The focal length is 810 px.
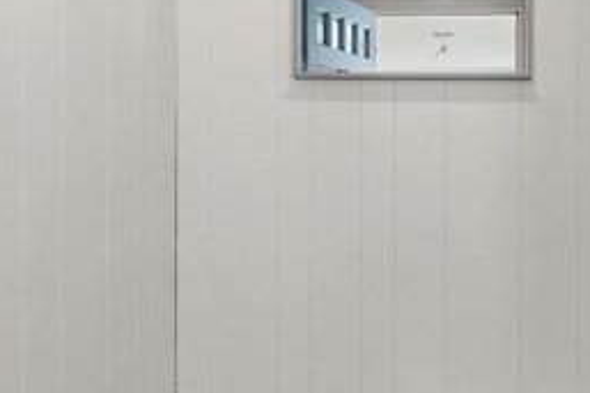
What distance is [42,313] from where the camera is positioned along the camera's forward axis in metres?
1.86

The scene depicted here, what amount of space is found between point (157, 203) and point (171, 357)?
1.67 ft

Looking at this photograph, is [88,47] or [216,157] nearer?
[88,47]

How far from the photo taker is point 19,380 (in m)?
1.77

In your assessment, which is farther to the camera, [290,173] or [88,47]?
[290,173]

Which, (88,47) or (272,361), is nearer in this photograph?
(88,47)

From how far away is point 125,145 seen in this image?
2.31 meters

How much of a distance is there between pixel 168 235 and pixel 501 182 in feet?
3.50

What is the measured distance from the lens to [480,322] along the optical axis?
8.46 feet

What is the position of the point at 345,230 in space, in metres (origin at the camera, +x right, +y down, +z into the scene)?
(0.17, 0.11, 2.65)

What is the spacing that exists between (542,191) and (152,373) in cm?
132

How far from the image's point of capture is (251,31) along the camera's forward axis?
2.69 meters

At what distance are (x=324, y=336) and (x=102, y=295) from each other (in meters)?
0.79

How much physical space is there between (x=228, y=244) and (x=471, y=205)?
798mm

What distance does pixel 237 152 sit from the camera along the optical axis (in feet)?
8.87

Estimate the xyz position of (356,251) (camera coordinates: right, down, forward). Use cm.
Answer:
(21, 18, 264)

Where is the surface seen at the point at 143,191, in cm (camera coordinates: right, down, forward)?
(-42, -2, 245)

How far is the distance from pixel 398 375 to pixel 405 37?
1.09 meters

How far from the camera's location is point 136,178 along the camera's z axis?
7.86 feet

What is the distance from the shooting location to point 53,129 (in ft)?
6.22

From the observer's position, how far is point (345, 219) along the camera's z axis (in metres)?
2.65
